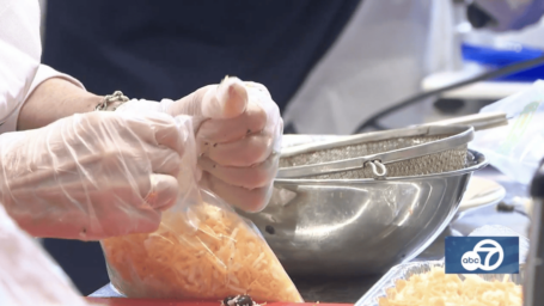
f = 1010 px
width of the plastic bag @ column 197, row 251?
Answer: around 15.2 centimeters
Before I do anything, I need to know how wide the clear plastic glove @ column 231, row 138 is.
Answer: around 10.6 centimeters
